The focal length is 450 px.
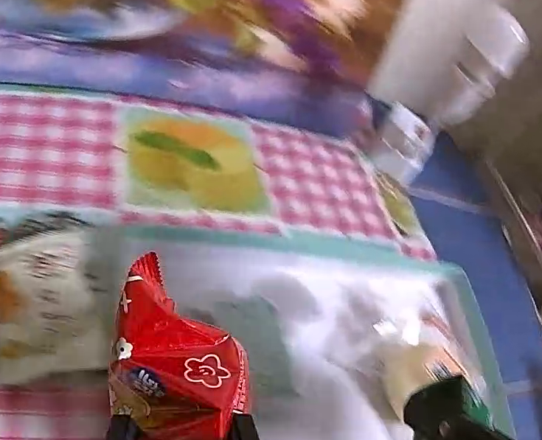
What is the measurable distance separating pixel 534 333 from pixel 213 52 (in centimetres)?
44.2

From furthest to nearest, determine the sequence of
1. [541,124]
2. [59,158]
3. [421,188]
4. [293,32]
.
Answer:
[541,124] > [421,188] > [293,32] > [59,158]

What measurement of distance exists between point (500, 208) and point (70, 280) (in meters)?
0.605

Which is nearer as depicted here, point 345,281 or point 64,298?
point 64,298

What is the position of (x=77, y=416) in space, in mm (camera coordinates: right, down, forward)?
(-98, 100, 202)

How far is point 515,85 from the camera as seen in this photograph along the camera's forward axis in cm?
59.8

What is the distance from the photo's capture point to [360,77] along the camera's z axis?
0.437 meters

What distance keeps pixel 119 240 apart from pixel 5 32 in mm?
223

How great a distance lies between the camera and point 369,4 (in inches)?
15.43

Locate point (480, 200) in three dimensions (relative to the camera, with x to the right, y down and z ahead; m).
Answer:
(0.280, -0.037, 0.560)

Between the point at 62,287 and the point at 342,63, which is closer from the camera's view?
the point at 62,287

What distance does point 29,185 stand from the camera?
279 millimetres

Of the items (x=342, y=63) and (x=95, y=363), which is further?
(x=342, y=63)

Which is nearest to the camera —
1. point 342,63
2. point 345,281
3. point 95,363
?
point 95,363

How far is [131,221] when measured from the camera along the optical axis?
29.7 cm

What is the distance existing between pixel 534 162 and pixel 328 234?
569 millimetres

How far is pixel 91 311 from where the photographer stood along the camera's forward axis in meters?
0.226

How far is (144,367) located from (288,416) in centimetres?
16.8

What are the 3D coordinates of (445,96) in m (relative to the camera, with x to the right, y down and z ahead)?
(0.142, -0.103, 0.339)

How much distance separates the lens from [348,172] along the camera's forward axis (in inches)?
17.53

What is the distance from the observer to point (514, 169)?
699mm

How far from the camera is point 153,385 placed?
0.360 feet

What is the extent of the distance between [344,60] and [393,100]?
214 mm
